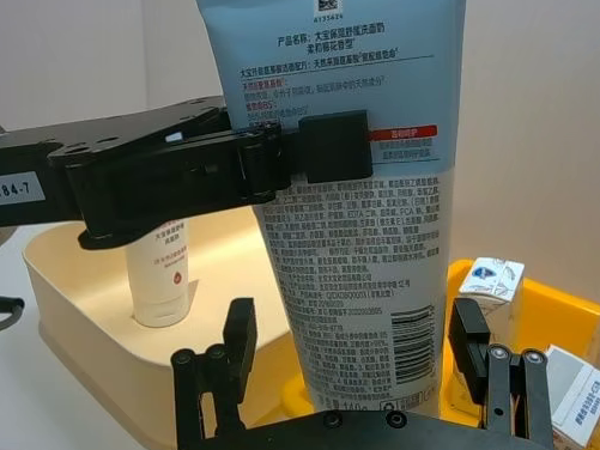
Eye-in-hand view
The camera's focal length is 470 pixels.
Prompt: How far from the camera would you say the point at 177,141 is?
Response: Close to 119 millimeters.

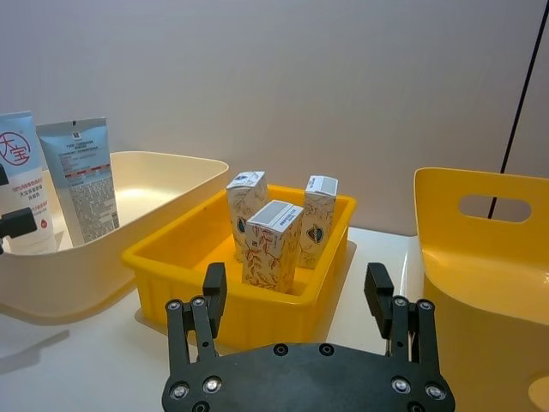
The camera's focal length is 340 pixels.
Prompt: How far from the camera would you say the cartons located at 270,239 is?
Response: Close to 288 millimeters.

